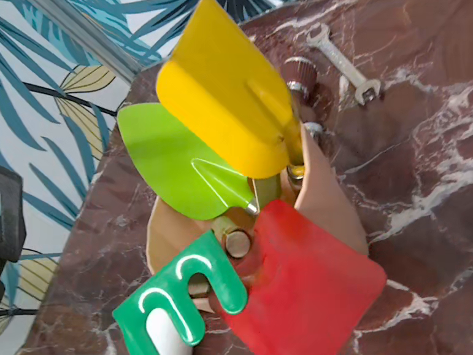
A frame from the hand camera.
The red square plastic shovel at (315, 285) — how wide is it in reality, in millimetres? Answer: 66 millimetres
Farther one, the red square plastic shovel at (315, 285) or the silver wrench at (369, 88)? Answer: the silver wrench
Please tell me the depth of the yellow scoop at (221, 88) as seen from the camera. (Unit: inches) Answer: 7.9 inches
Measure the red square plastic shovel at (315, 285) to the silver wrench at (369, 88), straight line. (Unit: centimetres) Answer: 25.4 centimetres
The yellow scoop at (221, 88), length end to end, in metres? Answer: 0.082 metres
